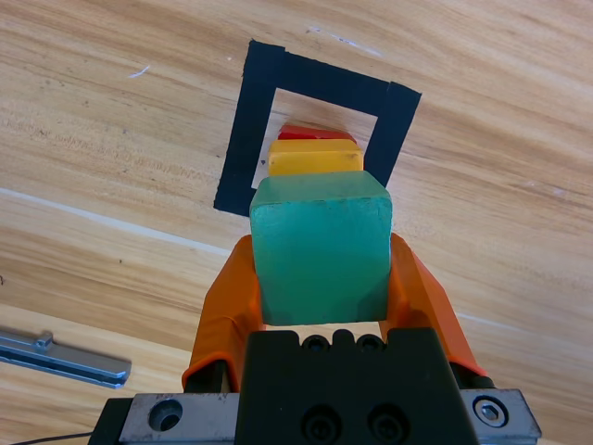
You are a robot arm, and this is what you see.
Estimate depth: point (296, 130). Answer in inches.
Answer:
8.1 inches
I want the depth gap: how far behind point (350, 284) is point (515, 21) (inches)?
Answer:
3.1 inches
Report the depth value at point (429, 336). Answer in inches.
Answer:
3.2 inches
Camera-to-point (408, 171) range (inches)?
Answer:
8.9 inches
